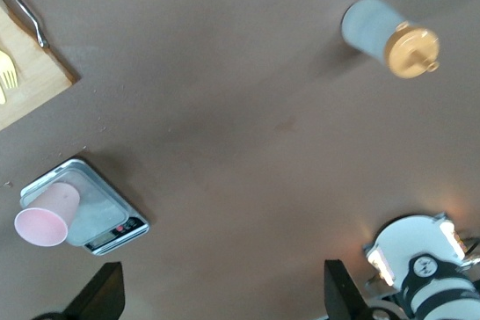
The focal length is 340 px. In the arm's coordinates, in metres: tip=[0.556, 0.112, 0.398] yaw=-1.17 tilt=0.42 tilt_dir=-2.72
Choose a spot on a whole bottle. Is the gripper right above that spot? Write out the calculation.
Whole bottle: pixel (389, 40)
Where the gripper would land: (233, 43)
Error right in the picture ~ 0.167 m
Error up in the picture ~ 0.042 m
Picture right, in the arm's axes = (cos(yaw), sin(yaw)) = (cos(-1.17), sin(-1.17)) = (0.390, -0.921)
Picture up, in the arm's axes = (-sin(yaw), cos(yaw)) = (0.921, 0.390)
Move = error right * picture right + error up * picture up = 0.167 * (0.390, -0.921) + 0.042 * (0.921, 0.390) = (0.104, -0.137) m
New position = tip + move = (0.556, 0.112) + (0.104, -0.137) = (0.660, -0.025) m
Length of the move = sqrt(0.104**2 + (-0.137)**2) = 0.172 m
Lined up (within 0.02 m)? 0.172 >= 0.02, so no
